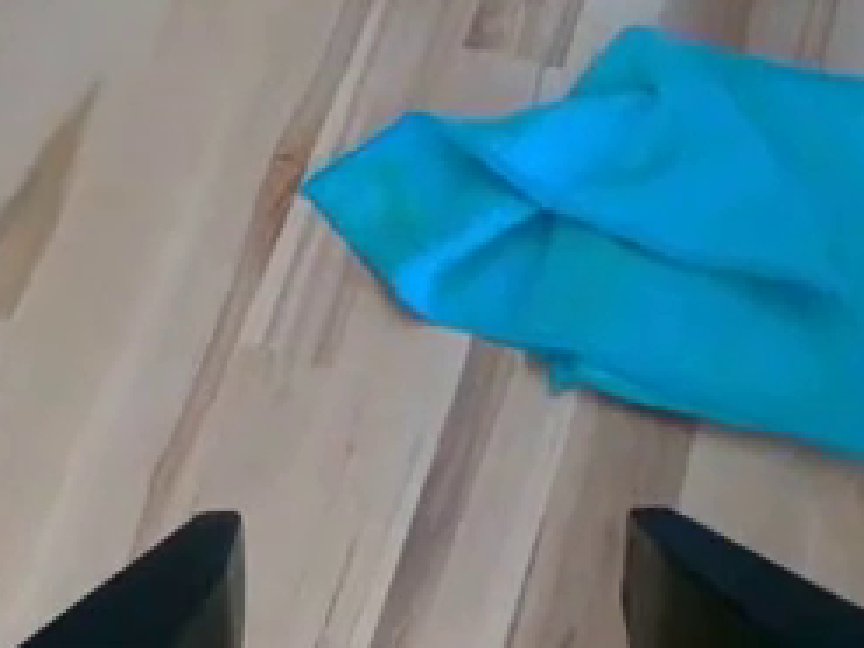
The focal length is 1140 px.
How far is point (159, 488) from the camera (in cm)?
42.9
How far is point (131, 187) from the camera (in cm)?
47.9
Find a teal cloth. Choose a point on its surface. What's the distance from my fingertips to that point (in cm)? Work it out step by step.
Where the fingertips would meet: pixel (451, 555), depth ≈ 10.9 cm
Teal cloth: pixel (687, 232), depth ≈ 41.5 cm
Ahead = object depth − fingertip depth = 41.5 − 10.9 = 30.6 cm
Right of the fingertips ≈ 11.6 cm
Down from the fingertips ≈ -6.5 cm
Distance = √(ahead² + right² + down²) = √(30.6² + 11.6² + (-6.5)²) = 33.4 cm
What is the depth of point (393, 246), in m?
0.444
